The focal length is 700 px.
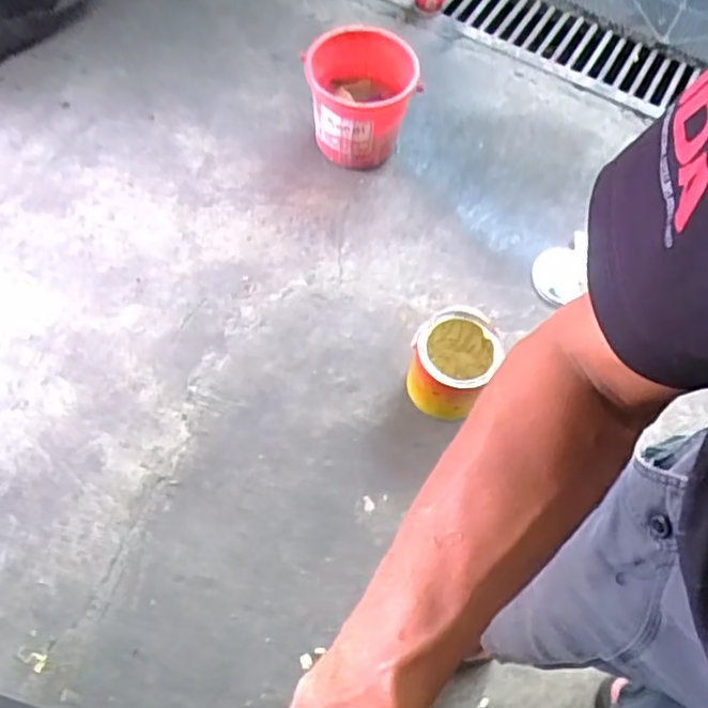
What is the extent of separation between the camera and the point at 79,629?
1.15m

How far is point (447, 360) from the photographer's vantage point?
144.0cm

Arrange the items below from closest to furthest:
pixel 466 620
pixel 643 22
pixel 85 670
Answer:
pixel 466 620, pixel 85 670, pixel 643 22

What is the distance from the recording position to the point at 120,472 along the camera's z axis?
4.186 feet

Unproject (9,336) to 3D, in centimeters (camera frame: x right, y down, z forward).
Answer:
(-67.9, -3.5, 137.2)

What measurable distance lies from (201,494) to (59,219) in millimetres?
686

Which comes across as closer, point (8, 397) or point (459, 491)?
point (459, 491)

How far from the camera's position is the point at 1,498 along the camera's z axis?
4.072 feet

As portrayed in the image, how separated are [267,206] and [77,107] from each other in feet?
1.76

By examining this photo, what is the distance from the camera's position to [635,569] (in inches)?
20.75

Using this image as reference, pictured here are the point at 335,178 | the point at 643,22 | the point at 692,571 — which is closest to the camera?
the point at 692,571

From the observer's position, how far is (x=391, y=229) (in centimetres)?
156.9

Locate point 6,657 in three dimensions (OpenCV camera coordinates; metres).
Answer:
(-0.561, 0.490, 1.127)

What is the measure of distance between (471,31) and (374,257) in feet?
2.93

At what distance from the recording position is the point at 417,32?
1881 mm

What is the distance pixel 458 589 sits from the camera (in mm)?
323

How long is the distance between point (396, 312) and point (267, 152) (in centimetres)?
47.8

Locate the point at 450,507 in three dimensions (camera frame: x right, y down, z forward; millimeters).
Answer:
(47, 75, 339)

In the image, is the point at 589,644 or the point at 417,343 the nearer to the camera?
the point at 589,644

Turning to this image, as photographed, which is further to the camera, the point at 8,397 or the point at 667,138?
the point at 8,397

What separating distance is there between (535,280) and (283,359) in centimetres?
59.3

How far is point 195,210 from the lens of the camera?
1.53 m

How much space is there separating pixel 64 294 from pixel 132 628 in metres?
0.67
